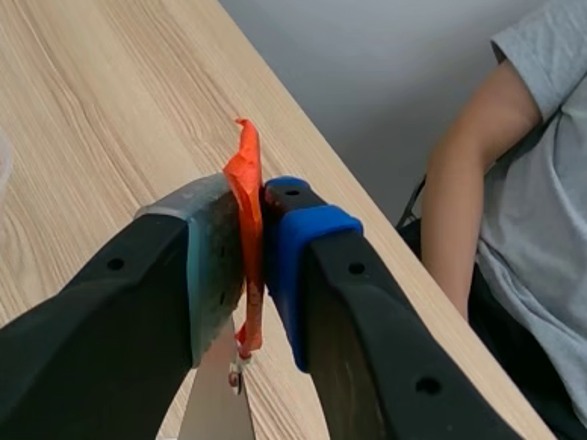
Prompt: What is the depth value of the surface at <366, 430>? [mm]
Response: Relative to the camera, the surface at <366, 430> sits at a depth of 72 mm.

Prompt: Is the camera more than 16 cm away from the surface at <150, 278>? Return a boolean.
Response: False

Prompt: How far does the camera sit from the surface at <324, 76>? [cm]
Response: From the lens, the surface at <324, 76> is about 99.3 cm away.

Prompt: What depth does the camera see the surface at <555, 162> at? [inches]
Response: The surface at <555, 162> is at a depth of 28.9 in.

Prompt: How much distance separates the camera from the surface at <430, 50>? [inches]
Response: The range from the camera to the surface at <430, 50> is 36.6 in.

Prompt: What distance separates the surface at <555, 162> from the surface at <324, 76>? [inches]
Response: In the real scene, the surface at <555, 162> and the surface at <324, 76> are separated by 16.4 in, point to point.

